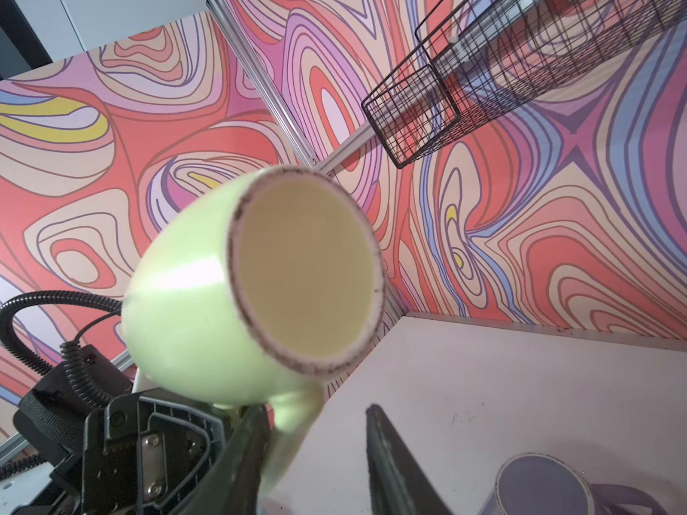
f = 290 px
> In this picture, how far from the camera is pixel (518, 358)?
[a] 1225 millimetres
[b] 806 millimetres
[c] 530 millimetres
c
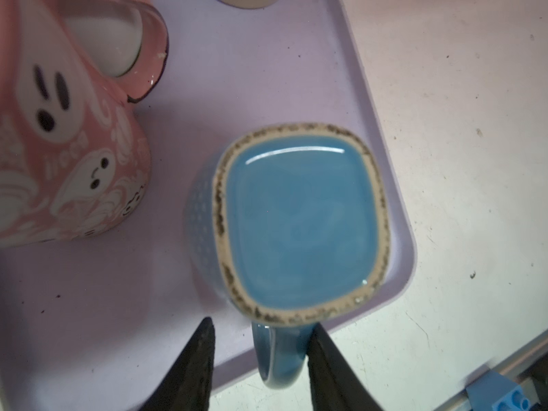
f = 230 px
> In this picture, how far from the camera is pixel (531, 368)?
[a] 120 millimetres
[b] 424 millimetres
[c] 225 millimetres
c
